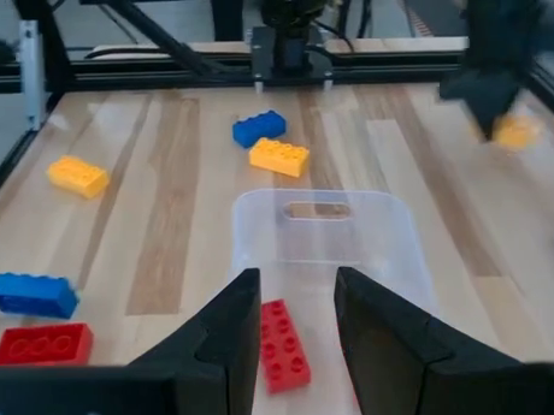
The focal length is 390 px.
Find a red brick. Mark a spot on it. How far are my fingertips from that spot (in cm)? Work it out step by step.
Where the fingertips would meet: pixel (300, 282), depth: about 10.9 cm
Red brick: pixel (283, 344), depth: about 28.8 cm
Forward = object depth - fingertip depth = 28.8 - 10.9 = 17.9 cm
Right of the fingertips: about 0.5 cm
Down from the fingertips: about 7.6 cm
Total distance = sqrt(forward^2 + right^2 + down^2) = sqrt(17.9^2 + 0.5^2 + 7.6^2) = 19.5 cm
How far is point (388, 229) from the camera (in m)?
0.33
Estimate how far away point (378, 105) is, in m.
0.57
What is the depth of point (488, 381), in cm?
4.4
